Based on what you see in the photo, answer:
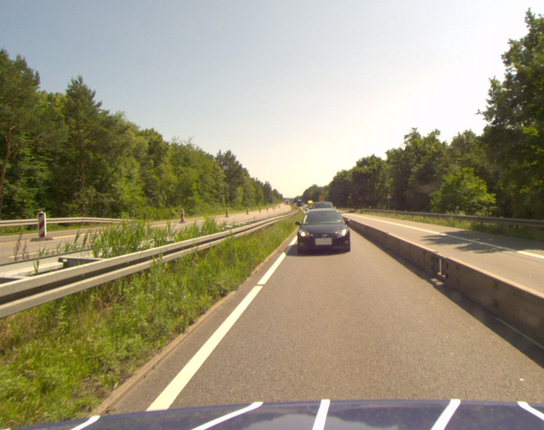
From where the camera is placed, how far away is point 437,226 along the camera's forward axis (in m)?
25.0

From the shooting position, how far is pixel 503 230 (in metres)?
16.7

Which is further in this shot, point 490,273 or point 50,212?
point 50,212

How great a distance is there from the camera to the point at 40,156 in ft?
108

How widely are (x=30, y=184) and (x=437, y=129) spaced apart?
62.1 meters

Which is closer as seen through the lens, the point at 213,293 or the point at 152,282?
the point at 152,282

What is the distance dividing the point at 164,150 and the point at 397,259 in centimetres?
6182

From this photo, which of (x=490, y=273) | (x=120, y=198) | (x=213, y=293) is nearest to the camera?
(x=213, y=293)

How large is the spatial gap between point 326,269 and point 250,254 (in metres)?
2.03

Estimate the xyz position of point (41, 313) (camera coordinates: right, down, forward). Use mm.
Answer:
(-2191, 949, 4132)

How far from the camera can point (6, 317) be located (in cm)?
381

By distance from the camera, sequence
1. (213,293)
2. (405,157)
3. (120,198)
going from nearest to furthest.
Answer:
(213,293) → (120,198) → (405,157)

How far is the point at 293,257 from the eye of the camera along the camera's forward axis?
42.3ft

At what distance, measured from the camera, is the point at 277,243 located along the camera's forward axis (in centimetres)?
1483

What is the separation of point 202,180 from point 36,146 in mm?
48964

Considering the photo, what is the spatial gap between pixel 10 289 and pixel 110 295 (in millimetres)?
1112

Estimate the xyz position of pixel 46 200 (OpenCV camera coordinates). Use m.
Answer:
(-17.34, -1.13, 33.24)

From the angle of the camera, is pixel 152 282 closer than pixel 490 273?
Yes

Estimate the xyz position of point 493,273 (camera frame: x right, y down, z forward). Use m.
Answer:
(5.07, 1.34, 8.12)

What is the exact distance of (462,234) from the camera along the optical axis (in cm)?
1822

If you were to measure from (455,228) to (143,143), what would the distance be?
33.4 meters

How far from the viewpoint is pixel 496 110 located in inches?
723

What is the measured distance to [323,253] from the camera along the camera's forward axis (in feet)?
43.5
